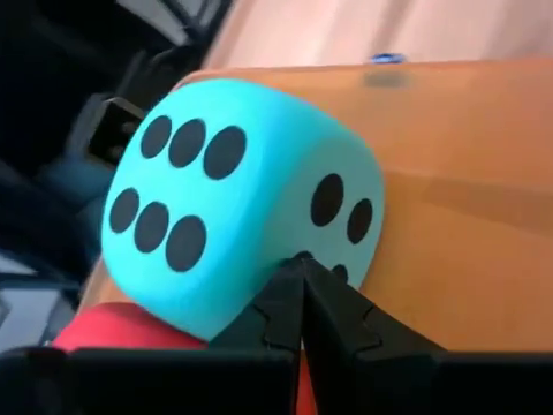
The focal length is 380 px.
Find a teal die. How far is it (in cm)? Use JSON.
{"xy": [247, 188], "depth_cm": 9.9}
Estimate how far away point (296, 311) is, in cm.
7.2
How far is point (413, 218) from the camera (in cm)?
15.5
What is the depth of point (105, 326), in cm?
11.9
